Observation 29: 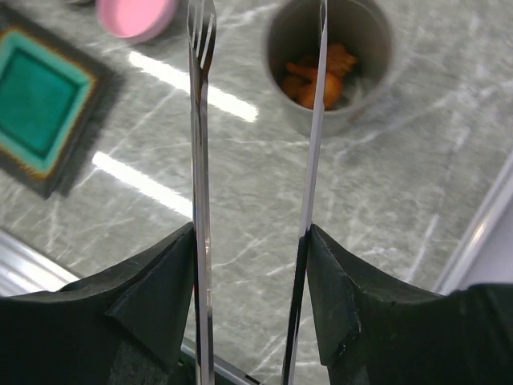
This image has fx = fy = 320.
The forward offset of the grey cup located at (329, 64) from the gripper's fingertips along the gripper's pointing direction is 25 centimeters.
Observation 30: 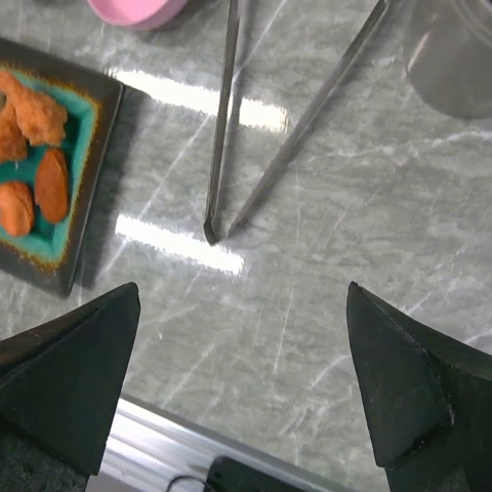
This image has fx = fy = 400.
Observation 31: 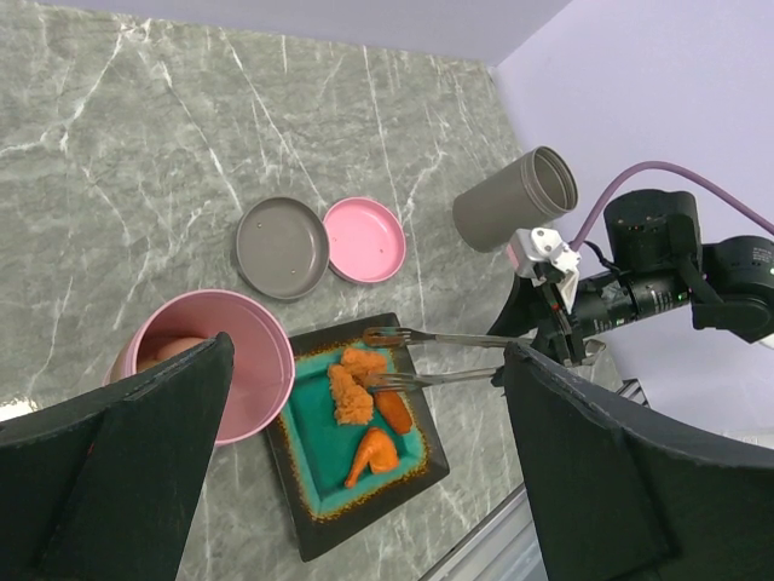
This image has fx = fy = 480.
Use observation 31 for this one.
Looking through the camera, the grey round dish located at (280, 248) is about 53 centimeters away.
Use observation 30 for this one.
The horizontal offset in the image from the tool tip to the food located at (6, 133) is 21 centimeters left.
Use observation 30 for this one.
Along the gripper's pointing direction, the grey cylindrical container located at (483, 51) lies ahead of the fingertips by 10 centimeters.
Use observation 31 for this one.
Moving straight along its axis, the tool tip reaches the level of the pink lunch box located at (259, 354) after 12 centimeters.
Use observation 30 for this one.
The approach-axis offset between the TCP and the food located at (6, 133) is 22 centimeters.
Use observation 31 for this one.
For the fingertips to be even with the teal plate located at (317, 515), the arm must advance 4 centimeters.
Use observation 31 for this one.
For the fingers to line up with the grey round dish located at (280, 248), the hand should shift 12 centimeters left.
